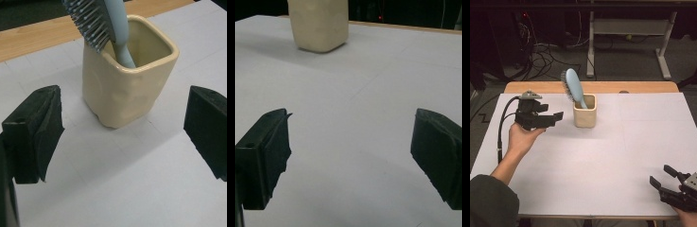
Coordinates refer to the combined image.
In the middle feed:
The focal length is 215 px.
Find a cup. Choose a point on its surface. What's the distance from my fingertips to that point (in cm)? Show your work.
Where the fingertips would meet: at (350, 130), depth ~ 11.2 cm
Cup: at (318, 24), depth ~ 32.7 cm
Ahead = object depth - fingertip depth = 32.7 - 11.2 = 21.5 cm
Right of the fingertips ~ -3.2 cm
Down from the fingertips ~ -15.0 cm
Straight-line distance = sqrt(ahead**2 + right**2 + down**2) = sqrt(21.5**2 + (-3.2)**2 + (-15.0)**2) = 26.4 cm
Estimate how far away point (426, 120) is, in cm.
9.0
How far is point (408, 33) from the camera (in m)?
0.42
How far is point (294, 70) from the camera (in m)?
0.32
